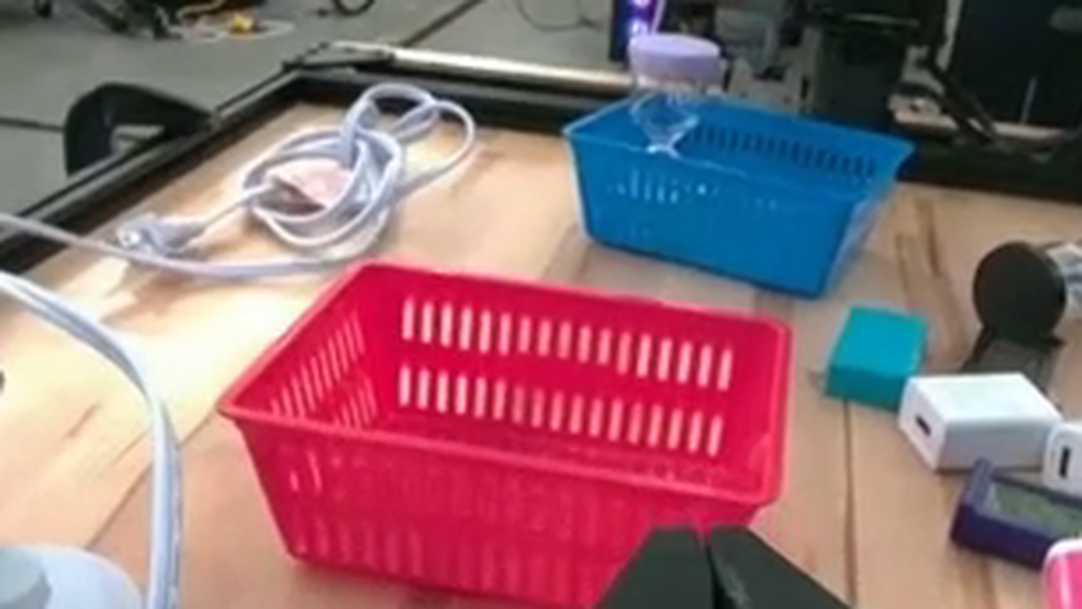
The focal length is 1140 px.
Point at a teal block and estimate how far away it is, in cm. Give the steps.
Position in the image: (873, 365)
Endpoints: (835, 343), (918, 370)
Span in pixels = √((918 − 835)² + (370 − 343)²) = 87 px
Physical span ≈ 3.5 cm
Depth = focal length × physical span / span in pixels = 1140 × 3.5 / 87 = 45.9 cm
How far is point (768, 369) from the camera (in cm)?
36.6
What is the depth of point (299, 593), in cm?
32.6
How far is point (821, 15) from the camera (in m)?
0.684
